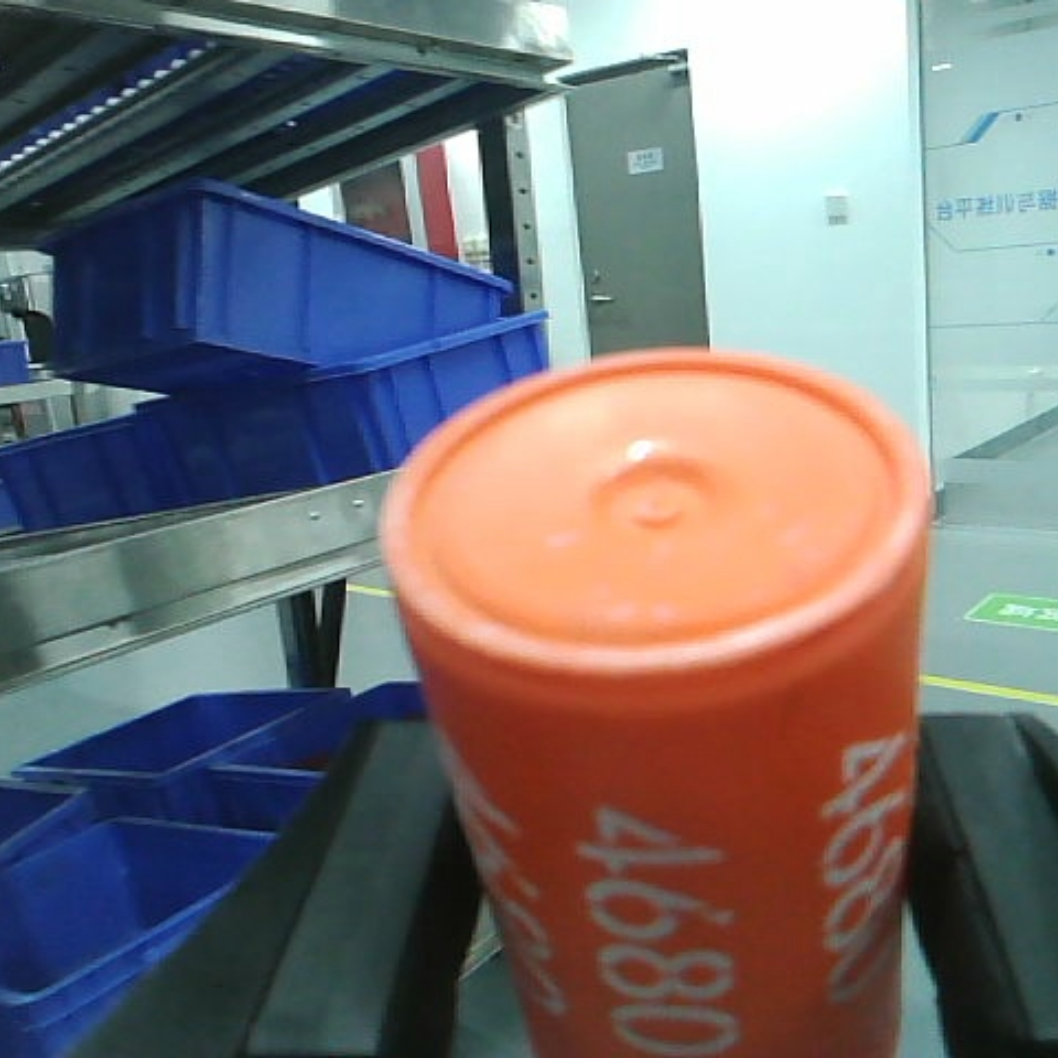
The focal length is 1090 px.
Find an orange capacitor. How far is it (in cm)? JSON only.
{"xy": [671, 706], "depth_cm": 7.4}
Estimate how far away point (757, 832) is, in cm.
8.0
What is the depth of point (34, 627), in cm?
87.4
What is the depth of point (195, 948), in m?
0.081
